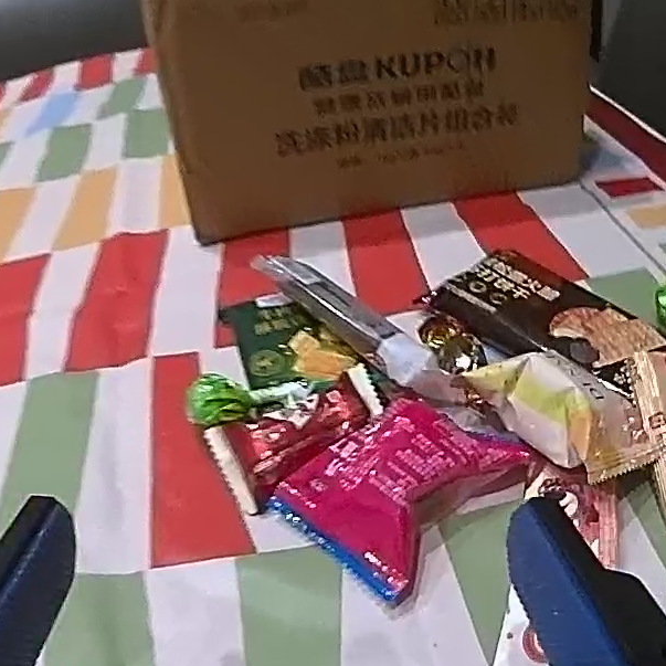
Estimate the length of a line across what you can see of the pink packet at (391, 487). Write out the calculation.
True span ≈ 5.7 cm
Edge pixels: (331, 553), (450, 423)
Apparent span = √((450 − 331)² + (553 − 423)²) = 176 px
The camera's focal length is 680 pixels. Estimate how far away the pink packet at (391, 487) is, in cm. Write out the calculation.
Distance = focal length × true span / apparent span = 680 × 5.7 / 176 = 22.0 cm
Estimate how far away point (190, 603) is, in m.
0.208
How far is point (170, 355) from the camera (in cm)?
30.6
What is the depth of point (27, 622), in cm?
8.8
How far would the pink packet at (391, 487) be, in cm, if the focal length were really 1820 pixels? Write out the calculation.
Distance = focal length × true span / apparent span = 1820 × 5.7 / 176 = 58.9 cm
